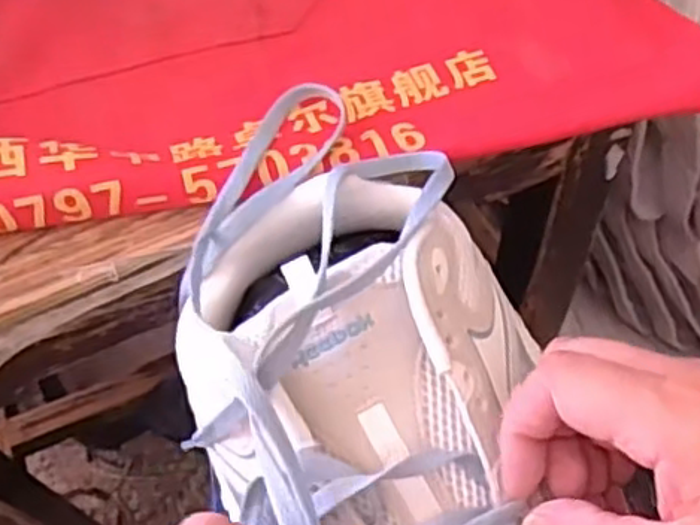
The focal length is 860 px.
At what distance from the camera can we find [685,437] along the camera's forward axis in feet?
0.821

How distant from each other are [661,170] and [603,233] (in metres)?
0.099

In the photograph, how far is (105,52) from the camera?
1.330 feet

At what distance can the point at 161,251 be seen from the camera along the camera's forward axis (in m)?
0.365

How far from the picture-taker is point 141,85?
39.6 cm

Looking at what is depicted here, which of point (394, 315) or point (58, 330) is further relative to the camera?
point (58, 330)

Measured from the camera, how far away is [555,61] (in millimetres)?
397

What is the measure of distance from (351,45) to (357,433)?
0.634 feet

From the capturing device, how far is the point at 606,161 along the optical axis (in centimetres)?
47.2

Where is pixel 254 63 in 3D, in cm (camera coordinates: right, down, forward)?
(-4.4, -9.4, 40.5)

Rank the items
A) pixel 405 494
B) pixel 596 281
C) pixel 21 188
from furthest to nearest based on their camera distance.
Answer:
pixel 596 281 → pixel 21 188 → pixel 405 494

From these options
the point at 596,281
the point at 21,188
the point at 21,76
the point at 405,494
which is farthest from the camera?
the point at 596,281

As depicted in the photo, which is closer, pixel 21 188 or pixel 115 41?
pixel 21 188

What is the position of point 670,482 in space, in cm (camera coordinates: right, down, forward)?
(9.7, 6.6, 25.6)

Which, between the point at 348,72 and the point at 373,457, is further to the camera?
the point at 348,72

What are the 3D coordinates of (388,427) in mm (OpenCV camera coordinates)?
(14, 58, 306)

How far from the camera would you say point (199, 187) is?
1.181 feet

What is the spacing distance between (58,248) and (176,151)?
0.209ft

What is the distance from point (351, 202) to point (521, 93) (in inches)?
4.11

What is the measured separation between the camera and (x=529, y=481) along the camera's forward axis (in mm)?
293

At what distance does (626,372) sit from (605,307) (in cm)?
54.3

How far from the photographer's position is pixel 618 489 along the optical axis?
0.312 meters

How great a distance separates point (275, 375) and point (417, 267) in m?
0.062
